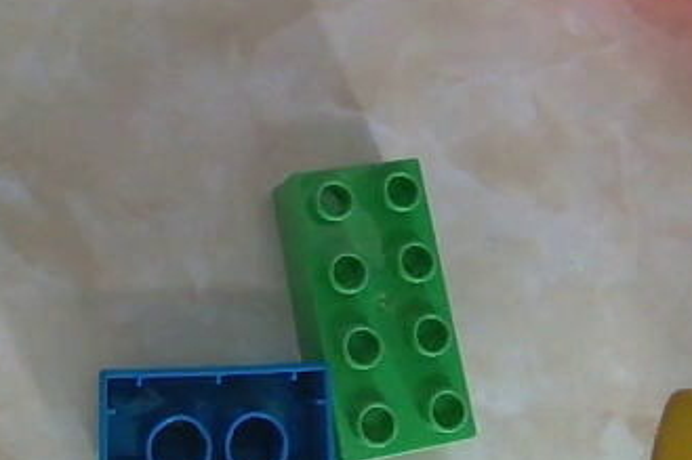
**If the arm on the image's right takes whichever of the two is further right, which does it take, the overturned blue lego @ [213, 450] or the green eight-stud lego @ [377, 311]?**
the green eight-stud lego

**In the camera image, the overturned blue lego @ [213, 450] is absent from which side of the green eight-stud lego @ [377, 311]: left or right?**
right

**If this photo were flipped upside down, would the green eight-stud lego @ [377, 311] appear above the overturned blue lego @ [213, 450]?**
no

